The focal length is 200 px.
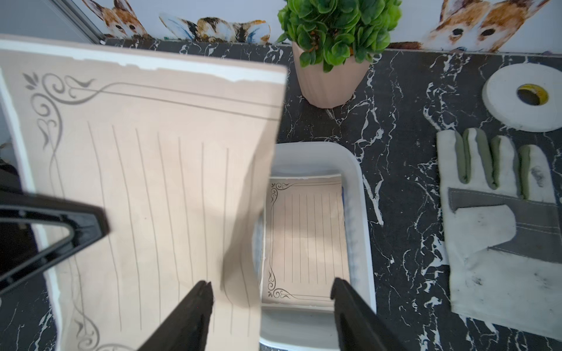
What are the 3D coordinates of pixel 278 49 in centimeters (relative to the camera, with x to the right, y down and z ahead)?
(1.3, -27.6, 45.3)

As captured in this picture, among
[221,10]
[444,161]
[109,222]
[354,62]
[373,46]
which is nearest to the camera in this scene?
[109,222]

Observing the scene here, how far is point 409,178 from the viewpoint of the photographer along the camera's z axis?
322 mm

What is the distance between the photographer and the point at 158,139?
0.309 feet

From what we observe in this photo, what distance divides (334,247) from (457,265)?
0.165 meters

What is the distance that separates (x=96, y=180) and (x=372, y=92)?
16.86 inches

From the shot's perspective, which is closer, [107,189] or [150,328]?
[107,189]

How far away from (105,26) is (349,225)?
0.790 m

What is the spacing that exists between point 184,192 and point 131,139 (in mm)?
34

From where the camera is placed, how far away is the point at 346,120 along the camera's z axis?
37.1cm

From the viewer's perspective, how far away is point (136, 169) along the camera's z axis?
0.333 feet

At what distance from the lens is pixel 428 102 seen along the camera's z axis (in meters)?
0.356

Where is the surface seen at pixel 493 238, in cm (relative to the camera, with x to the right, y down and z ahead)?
(30.6, 7.8, 27.2)

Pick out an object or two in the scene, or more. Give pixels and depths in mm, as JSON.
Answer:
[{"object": "work glove", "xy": [499, 230], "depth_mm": 273}]

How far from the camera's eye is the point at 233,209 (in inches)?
3.89

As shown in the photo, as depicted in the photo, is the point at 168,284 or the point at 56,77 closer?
the point at 56,77

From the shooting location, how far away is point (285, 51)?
17.59 inches

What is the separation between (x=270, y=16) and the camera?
1.415 ft
